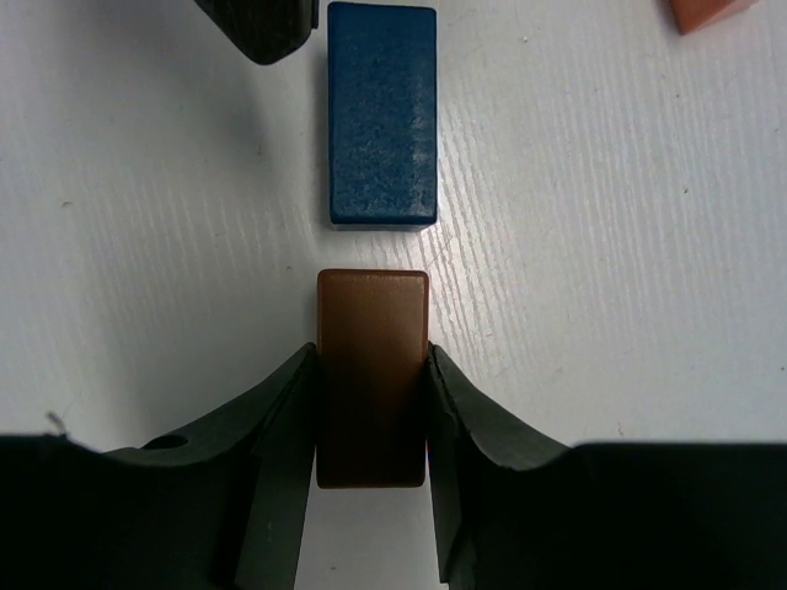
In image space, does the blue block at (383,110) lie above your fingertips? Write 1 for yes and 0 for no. 1.
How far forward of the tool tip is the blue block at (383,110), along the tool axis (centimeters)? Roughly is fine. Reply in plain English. Looks like 4 cm.
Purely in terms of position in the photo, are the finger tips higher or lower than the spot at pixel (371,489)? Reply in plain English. In the photo, the finger tips appear higher than the spot at pixel (371,489).
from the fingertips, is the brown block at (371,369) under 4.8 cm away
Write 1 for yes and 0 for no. 1
